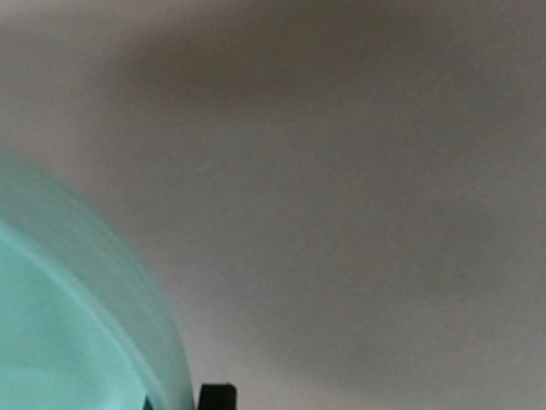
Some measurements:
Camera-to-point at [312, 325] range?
approx. 22.7 cm

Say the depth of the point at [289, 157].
approx. 19.2 cm

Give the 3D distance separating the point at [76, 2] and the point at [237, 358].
approx. 12.4 cm

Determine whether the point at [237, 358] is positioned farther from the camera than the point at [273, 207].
yes

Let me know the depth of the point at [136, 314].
approx. 13.3 cm

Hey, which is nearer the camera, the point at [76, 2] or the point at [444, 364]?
the point at [76, 2]

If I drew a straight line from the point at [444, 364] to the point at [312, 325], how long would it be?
approx. 3.9 cm

